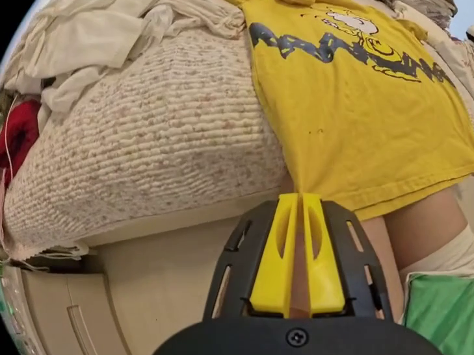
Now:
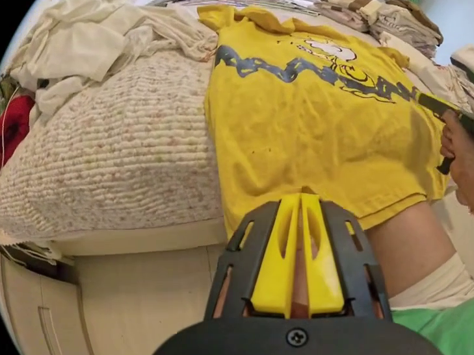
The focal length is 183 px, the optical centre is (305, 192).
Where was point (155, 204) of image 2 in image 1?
[204, 185]
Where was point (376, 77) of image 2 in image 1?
[401, 51]
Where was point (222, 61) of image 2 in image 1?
[260, 40]
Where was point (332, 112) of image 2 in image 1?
[370, 93]
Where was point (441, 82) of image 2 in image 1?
[458, 57]
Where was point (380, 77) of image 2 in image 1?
[404, 52]
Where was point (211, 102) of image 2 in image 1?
[263, 85]
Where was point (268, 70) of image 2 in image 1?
[304, 49]
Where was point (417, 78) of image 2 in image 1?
[435, 52]
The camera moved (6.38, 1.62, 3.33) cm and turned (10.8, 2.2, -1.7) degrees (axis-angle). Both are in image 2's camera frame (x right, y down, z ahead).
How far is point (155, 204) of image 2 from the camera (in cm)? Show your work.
Match in image 1: (204, 185)
Lens distortion: too large to triangulate
Depth: about 23.5 cm
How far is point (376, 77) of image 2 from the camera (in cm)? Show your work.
Match in image 1: (401, 51)
Lens distortion: too large to triangulate
Depth: about 42.4 cm
